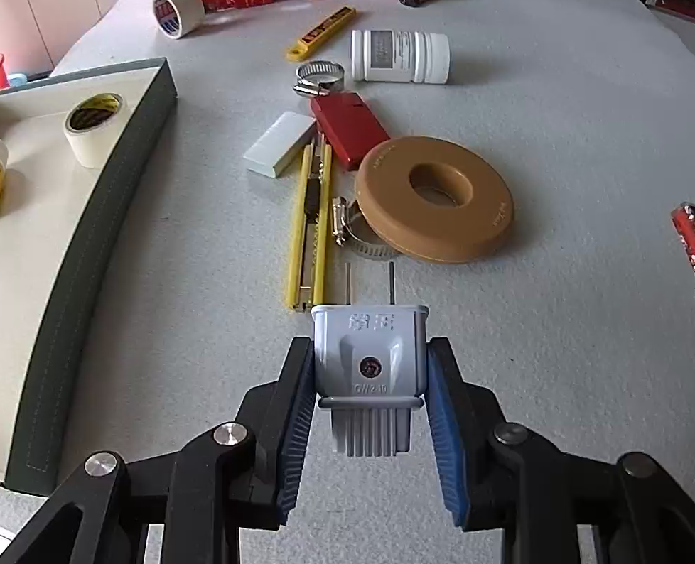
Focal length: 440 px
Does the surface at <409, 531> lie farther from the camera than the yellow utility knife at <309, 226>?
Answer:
no
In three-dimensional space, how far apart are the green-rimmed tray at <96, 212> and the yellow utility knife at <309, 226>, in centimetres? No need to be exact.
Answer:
Estimated: 12 cm.
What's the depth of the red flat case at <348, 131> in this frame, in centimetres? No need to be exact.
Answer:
The camera is 25 cm from the red flat case at <348, 131>.
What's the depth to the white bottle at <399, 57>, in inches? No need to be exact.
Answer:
Estimated at 11 in.
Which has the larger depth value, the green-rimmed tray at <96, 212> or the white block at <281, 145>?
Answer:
The white block lies farther out.
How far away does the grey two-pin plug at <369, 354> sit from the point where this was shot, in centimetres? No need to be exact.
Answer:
The grey two-pin plug at <369, 354> sits about 11 cm away.
